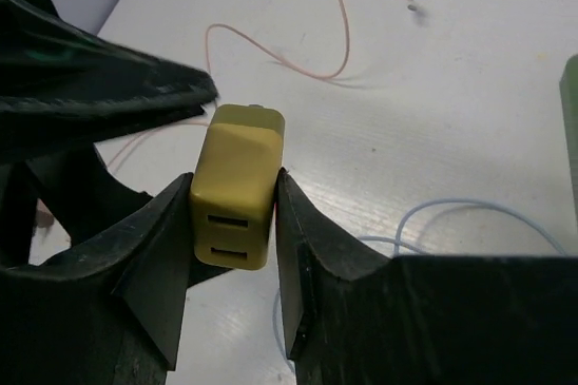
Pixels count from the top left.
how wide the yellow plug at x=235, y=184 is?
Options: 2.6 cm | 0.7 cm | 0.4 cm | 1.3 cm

2.6 cm

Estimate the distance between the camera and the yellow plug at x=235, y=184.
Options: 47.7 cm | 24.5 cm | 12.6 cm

12.6 cm

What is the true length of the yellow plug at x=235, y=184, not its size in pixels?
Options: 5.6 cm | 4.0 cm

5.6 cm

